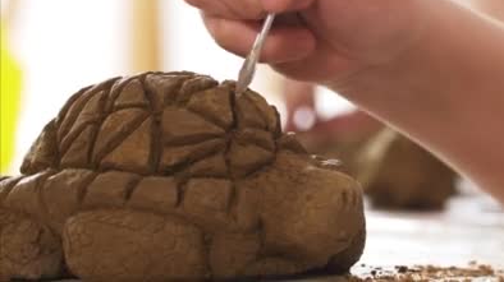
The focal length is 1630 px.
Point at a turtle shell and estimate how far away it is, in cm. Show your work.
Location: (160, 129)
Endpoints: (42, 132), (278, 126)
Size in pixels = √((278 - 42)² + (132 - 126)²) = 236 px
Physical size ≈ 8.1 cm
Depth = focal length × physical size / size in pixels = 1630 × 8.1 / 236 = 55.9 cm
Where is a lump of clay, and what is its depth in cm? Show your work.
Location: (392, 170)
Endpoints: (302, 135), (453, 194)
Size in pixels = √((453 - 302)² + (194 - 135)²) = 162 px
Physical size ≈ 10.6 cm
Depth = focal length × physical size / size in pixels = 1630 × 10.6 / 162 = 106.7 cm
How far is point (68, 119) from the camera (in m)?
0.574
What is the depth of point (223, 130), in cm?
56.1
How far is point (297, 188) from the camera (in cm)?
55.0
